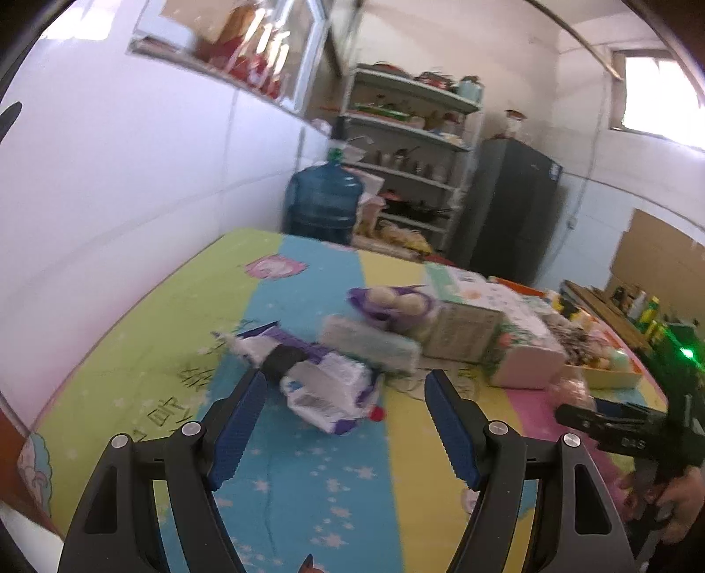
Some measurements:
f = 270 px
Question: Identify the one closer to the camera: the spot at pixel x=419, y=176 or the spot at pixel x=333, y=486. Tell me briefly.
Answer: Closer: the spot at pixel x=333, y=486

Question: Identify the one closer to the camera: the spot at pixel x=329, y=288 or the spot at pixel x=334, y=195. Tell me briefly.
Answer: Closer: the spot at pixel x=329, y=288

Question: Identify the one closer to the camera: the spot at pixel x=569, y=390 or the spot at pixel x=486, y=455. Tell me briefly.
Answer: Closer: the spot at pixel x=486, y=455

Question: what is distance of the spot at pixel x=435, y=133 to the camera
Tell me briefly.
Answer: I'd estimate 1725mm.

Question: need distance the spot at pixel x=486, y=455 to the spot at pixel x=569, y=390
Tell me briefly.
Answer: Best guess: 234mm.

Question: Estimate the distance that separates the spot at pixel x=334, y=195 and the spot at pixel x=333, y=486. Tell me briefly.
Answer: 939mm or so.

